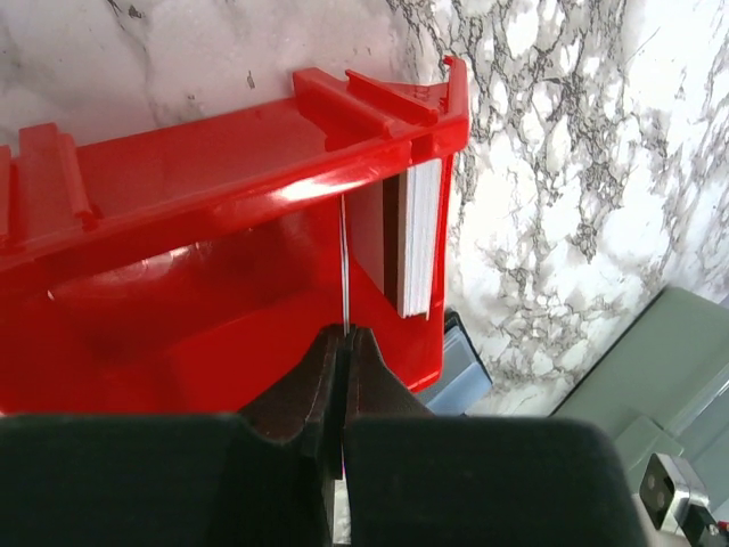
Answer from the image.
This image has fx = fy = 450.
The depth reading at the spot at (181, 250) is 18.5 cm.
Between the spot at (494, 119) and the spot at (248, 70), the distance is 13.9 cm.
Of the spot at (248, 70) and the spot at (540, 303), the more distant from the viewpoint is the spot at (540, 303).
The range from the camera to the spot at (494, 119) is 24.2 cm.
